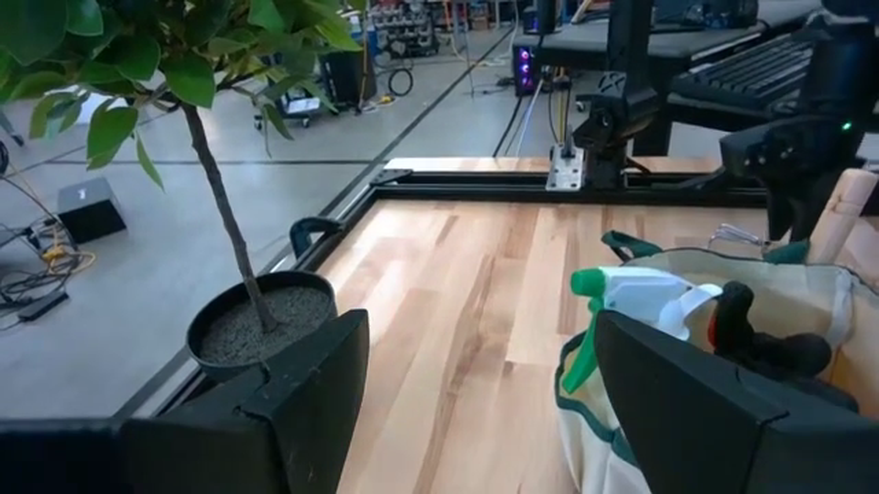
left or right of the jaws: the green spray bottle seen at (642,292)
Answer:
Right.
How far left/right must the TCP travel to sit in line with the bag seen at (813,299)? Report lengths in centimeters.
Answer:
Right by 22 cm.
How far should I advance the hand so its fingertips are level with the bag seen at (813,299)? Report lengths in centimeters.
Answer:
15 cm.
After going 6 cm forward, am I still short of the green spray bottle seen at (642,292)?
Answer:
Yes.
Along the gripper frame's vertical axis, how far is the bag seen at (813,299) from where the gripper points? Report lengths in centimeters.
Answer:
Down by 7 cm.
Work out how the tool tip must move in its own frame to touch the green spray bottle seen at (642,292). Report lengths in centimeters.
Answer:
Right by 10 cm, down by 5 cm, forward by 12 cm.
